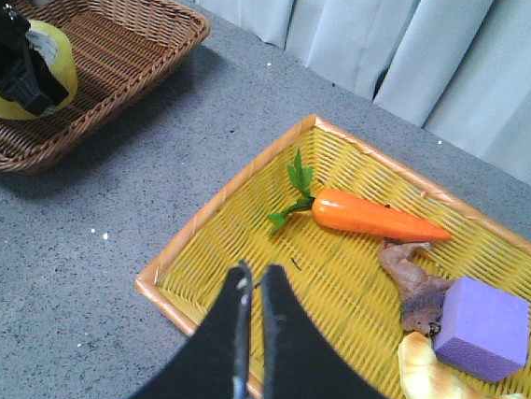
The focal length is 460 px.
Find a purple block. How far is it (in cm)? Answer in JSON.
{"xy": [482, 340], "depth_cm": 37.9}
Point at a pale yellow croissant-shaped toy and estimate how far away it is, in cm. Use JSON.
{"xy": [430, 387], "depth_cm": 37.2}
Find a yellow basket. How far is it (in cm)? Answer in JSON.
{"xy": [341, 286], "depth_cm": 45.7}
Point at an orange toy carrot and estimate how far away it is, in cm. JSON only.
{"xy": [337, 209], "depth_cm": 47.0}
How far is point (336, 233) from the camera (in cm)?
49.7
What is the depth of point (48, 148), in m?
0.442
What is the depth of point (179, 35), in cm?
63.9
